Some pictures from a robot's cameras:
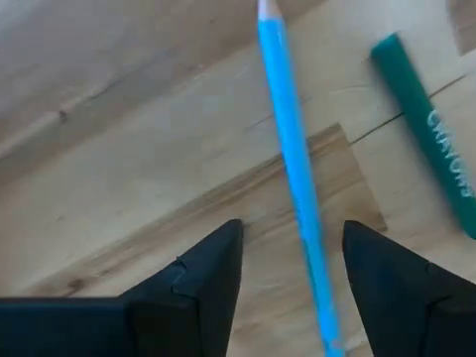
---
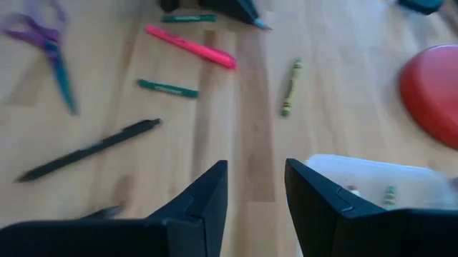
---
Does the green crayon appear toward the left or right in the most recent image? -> left
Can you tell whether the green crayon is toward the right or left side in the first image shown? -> right
